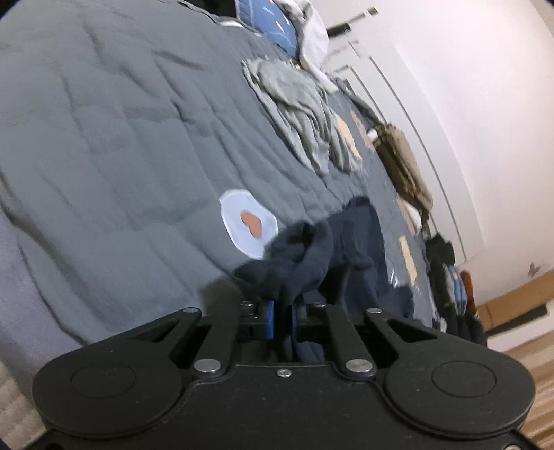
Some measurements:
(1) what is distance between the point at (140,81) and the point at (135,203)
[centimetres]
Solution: 11.9 centimetres
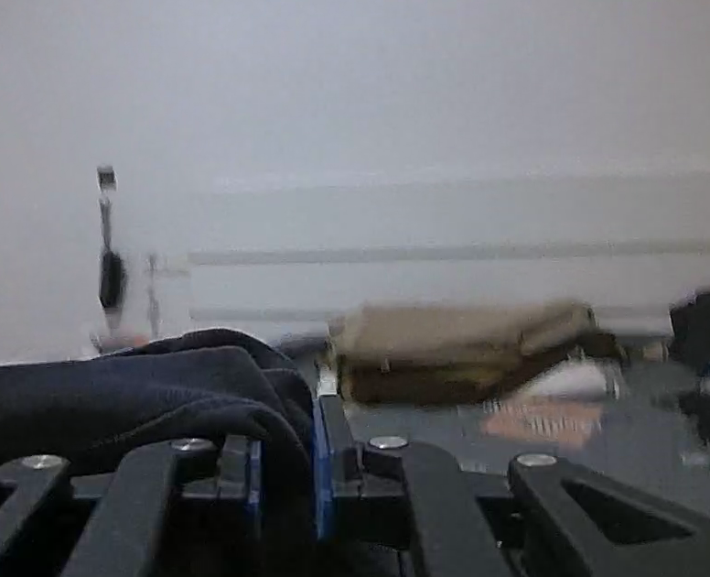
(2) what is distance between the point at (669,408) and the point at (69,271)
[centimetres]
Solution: 186.1 centimetres
